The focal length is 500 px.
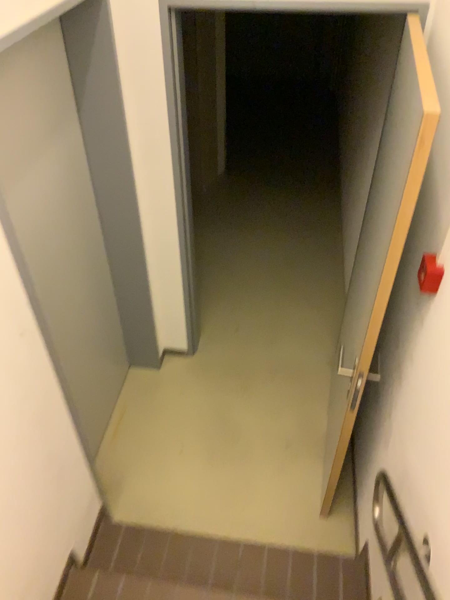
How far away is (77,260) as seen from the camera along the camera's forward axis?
2266 mm

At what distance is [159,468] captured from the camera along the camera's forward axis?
265 cm

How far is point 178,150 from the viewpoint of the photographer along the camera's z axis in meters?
2.41

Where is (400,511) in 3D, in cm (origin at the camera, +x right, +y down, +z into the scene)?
(54, 67, 154)

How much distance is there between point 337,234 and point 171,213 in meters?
2.08

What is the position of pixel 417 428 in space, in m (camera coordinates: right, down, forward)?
(0.58, 0.41, 1.51)

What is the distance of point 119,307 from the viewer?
2.86 metres

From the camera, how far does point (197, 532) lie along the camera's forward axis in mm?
2393

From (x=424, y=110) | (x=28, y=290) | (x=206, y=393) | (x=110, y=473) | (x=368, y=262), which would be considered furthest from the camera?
(x=206, y=393)

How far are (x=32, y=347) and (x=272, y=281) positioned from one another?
8.17 ft

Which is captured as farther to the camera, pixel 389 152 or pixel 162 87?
pixel 162 87

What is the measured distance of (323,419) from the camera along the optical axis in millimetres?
2857

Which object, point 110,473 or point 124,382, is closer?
point 110,473

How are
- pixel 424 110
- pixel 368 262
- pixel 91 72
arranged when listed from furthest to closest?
pixel 91 72 → pixel 368 262 → pixel 424 110

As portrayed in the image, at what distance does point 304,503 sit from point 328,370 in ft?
2.93

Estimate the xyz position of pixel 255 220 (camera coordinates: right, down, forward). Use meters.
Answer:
(0.28, -0.65, 4.47)

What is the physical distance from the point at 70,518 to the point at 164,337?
1.32 metres

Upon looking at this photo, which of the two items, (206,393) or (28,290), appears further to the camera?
(206,393)

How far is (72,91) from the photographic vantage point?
2055mm

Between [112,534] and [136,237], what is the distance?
1.41m

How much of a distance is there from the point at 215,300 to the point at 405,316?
2.03 metres

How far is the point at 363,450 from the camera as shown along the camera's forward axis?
227 cm

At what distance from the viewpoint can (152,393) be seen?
3045 millimetres
